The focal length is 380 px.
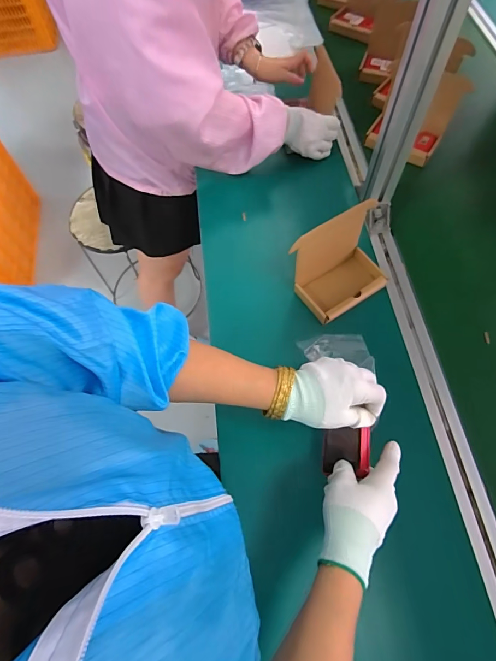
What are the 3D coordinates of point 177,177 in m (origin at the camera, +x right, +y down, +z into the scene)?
(-0.151, -0.328, 0.820)

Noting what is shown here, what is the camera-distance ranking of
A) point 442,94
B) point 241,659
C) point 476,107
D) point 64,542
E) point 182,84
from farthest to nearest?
point 476,107 > point 442,94 > point 182,84 > point 241,659 > point 64,542

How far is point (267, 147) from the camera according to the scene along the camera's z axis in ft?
2.278

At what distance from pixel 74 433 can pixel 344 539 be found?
0.282 meters

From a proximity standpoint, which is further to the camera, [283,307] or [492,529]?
[283,307]

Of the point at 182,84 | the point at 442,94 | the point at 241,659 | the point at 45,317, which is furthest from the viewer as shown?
the point at 442,94

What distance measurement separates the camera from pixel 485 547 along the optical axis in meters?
0.486

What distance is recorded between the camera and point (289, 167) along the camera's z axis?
30.89 inches

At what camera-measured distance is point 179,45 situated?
1.758 ft

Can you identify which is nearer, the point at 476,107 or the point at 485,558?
the point at 485,558

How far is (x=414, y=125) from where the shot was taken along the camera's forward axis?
1.922 feet

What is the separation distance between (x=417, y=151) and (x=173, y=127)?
19.55 inches

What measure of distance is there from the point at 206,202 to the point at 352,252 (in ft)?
0.960

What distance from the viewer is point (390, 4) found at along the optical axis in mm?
866

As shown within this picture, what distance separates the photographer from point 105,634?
161mm

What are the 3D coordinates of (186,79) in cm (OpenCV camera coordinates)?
(-9.1, -37.0, 56.3)

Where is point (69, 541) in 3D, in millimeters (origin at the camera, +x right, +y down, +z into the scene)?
(-84, 99, 180)

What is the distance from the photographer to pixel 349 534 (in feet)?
1.214

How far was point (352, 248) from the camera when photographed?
0.658m

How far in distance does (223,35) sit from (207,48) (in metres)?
0.298

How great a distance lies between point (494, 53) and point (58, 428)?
1320 millimetres

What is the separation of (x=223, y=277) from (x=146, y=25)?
0.371 m

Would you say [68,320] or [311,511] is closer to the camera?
[68,320]
